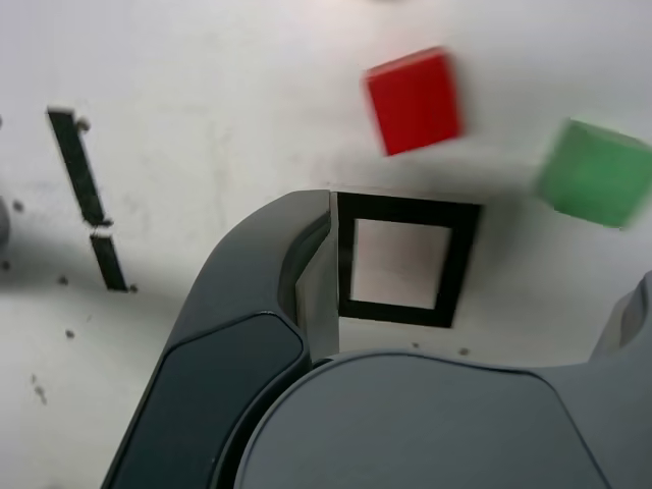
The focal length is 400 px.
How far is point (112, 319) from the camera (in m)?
0.35
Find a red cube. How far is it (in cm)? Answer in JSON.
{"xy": [414, 99], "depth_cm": 19.9}
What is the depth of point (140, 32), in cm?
22.5
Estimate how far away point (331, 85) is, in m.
0.23
